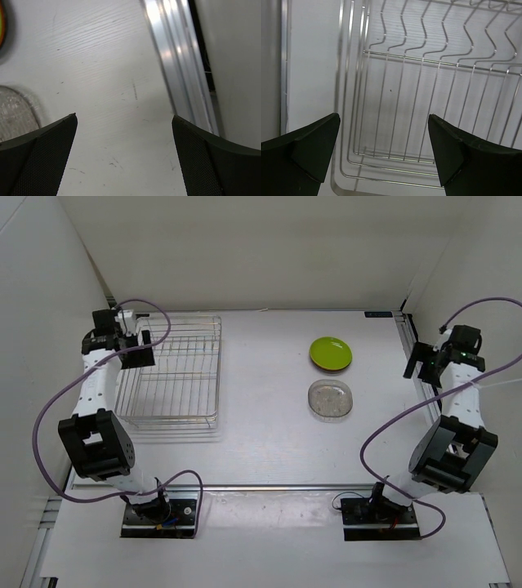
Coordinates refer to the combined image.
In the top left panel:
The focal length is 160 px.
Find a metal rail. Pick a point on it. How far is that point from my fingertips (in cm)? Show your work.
Where the fingertips would meet: at (123, 118), depth ≈ 14.9 cm
Metal rail: at (179, 61), depth ≈ 27.7 cm
Forward = object depth - fingertip depth = 27.7 - 14.9 = 12.8 cm
Right of the fingertips ≈ 9.1 cm
Down from the fingertips ≈ -8.4 cm
Distance = sqrt(forward^2 + right^2 + down^2) = sqrt(12.8^2 + 9.1^2 + (-8.4)^2) = 17.8 cm
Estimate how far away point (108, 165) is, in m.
0.33
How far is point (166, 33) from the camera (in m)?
0.27
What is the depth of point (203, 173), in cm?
8.6
